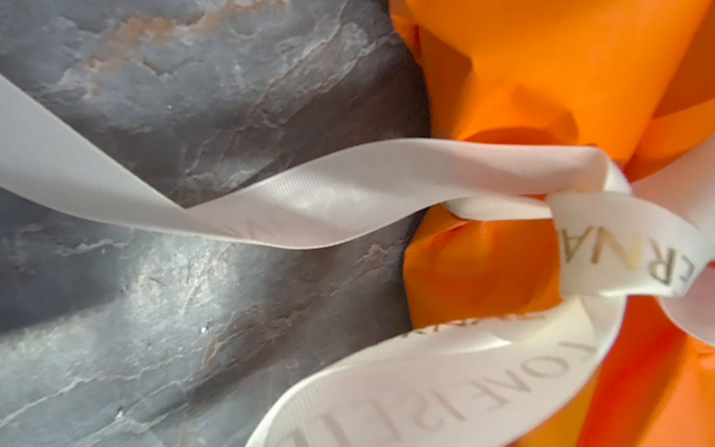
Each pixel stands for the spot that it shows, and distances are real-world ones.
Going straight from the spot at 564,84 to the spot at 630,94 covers 1.8 cm.
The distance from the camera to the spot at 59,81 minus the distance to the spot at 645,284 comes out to -3.3 cm.
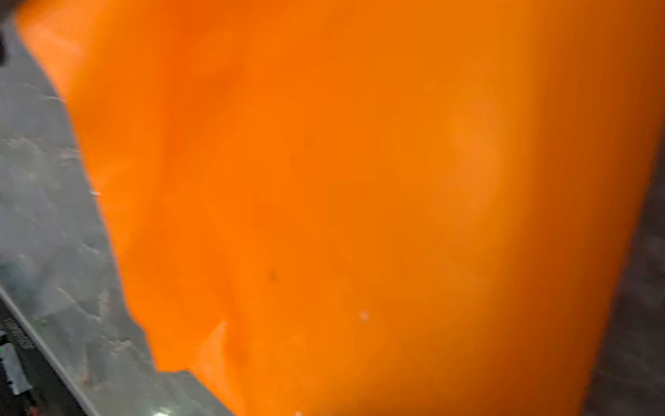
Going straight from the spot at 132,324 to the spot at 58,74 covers 11.0 cm.
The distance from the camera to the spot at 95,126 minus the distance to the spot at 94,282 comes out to -9.9 cm.
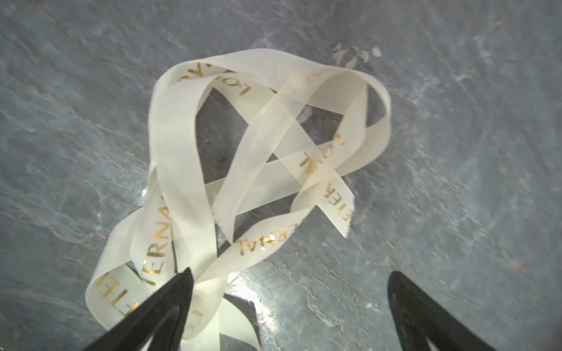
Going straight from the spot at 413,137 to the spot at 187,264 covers 18.7 cm.
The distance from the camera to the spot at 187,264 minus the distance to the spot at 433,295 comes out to -6.2 cm.
